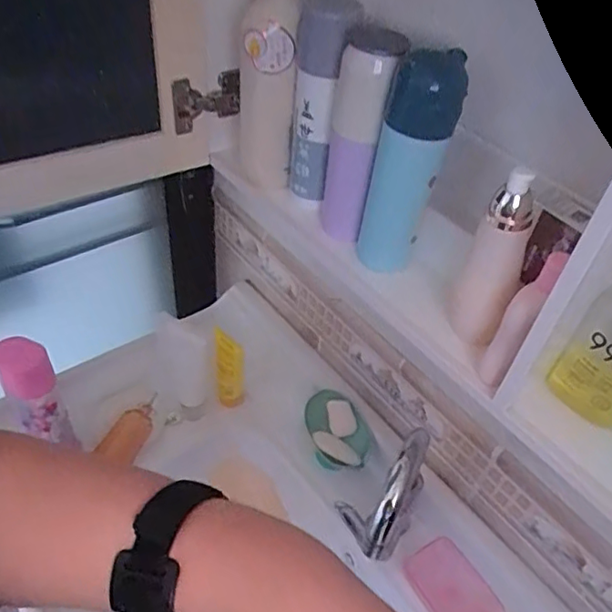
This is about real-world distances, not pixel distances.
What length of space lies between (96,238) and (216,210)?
180 mm

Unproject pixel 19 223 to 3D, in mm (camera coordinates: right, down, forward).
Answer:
(-379, -109, 759)

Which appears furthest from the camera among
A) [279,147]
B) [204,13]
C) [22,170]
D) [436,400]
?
[436,400]

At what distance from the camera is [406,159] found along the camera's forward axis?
0.480 m

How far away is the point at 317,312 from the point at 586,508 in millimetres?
400

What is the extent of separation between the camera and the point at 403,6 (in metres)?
0.445

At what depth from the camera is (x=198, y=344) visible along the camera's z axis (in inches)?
29.28

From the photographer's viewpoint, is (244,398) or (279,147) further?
(244,398)

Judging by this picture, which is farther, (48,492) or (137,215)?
(137,215)

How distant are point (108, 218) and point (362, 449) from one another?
1.600 ft

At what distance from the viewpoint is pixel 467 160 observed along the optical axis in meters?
0.474

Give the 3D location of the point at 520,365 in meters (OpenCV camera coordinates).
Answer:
(0.155, 0.043, 0.415)

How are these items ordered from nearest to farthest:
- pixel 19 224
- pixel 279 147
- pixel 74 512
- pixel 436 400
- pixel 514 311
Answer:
pixel 74 512 < pixel 514 311 < pixel 279 147 < pixel 436 400 < pixel 19 224

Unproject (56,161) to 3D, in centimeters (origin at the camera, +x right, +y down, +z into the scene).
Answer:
(-24.5, -14.2, 56.1)

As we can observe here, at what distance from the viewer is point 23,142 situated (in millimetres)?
541

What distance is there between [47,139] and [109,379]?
1.181ft

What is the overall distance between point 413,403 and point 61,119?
0.504 meters

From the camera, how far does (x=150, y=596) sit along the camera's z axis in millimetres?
297

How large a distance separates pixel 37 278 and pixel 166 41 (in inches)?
19.39

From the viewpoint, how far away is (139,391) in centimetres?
80.4

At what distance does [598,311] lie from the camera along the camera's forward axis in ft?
1.379

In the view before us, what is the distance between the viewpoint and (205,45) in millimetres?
532

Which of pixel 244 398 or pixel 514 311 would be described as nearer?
pixel 514 311
